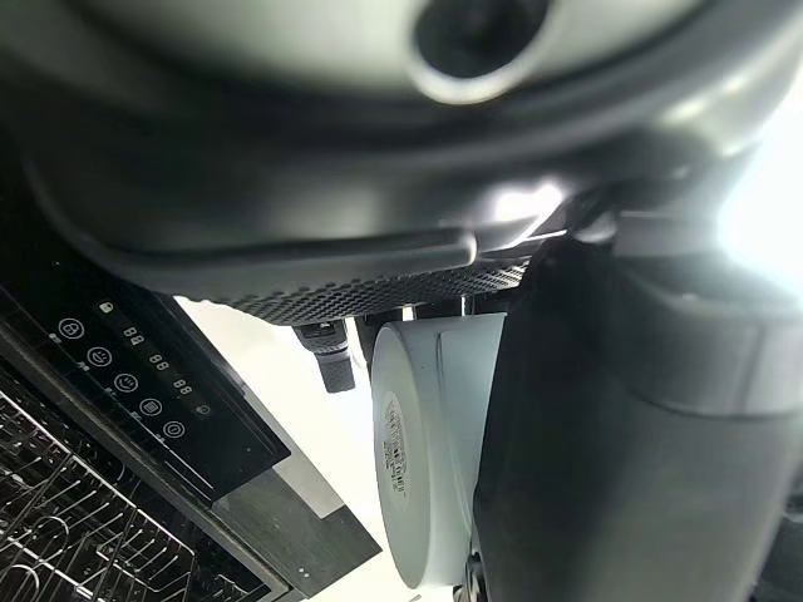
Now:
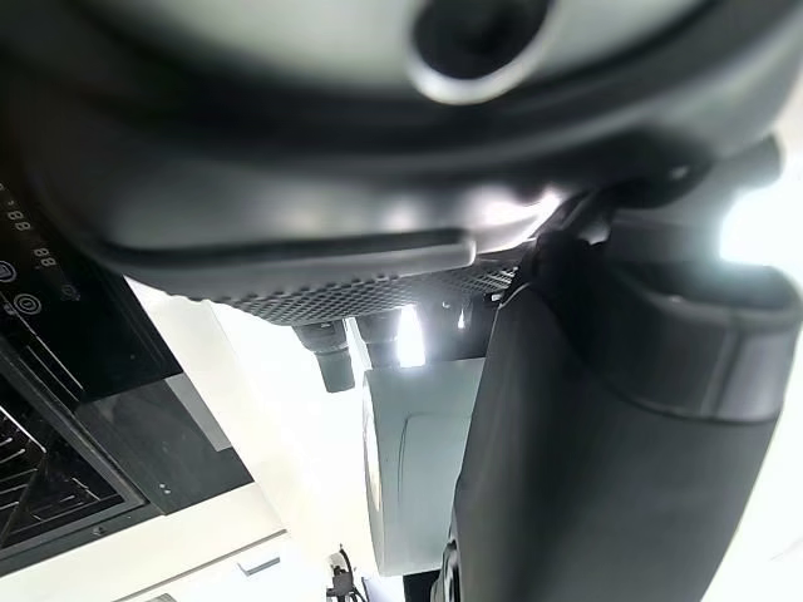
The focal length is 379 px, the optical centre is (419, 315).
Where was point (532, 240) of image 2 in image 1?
on the gripper
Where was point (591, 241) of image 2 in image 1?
on the gripper
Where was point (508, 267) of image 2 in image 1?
on the gripper
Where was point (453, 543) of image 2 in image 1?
on the gripper
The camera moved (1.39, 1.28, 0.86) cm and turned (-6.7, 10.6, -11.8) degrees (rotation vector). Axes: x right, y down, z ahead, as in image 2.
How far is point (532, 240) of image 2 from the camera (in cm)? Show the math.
Match in image 1: it moves with the camera, so can't triangulate
Depth by eye ≈ 7.2 cm
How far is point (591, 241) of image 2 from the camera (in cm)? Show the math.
Match in image 1: it moves with the camera, so can't triangulate
Depth by eye ≈ 6.4 cm
